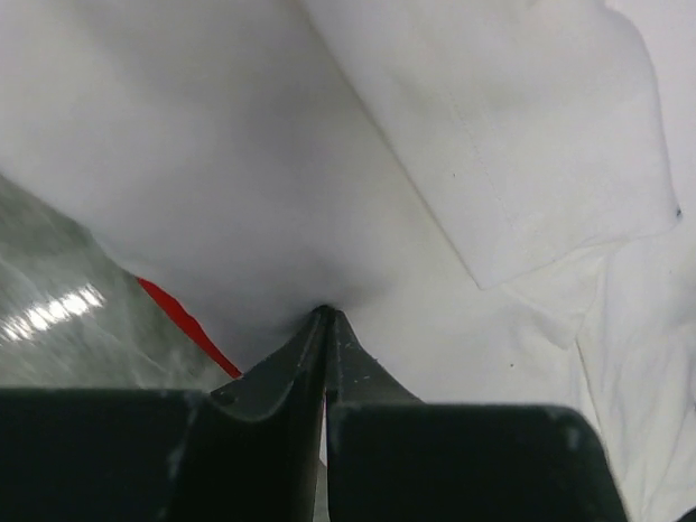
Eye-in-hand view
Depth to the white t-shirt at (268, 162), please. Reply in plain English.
It's 12.0 cm away.
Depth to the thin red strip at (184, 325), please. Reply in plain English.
It's 13.1 cm away.
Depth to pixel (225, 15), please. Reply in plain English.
It's 10.1 cm away.
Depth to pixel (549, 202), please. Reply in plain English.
It's 15.5 cm away.
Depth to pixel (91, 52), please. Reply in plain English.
It's 9.4 cm away.
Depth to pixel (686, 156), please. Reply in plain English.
It's 19.0 cm away.
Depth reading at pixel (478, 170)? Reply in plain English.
It's about 14.3 cm away.
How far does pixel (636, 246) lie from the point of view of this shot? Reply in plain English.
Looks like 20.4 cm.
